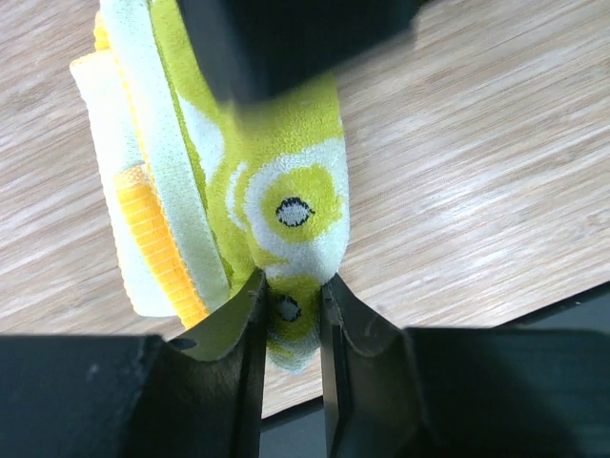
From the viewpoint of this photo, point x=293, y=223 is 11.5 cm away.
From the viewpoint of this photo, point x=133, y=151 is 14.1 cm away.
From the viewpoint of this photo, point x=50, y=82 is 14.6 cm away.
From the viewpoint of this photo, point x=277, y=139 is 10.7 cm away.
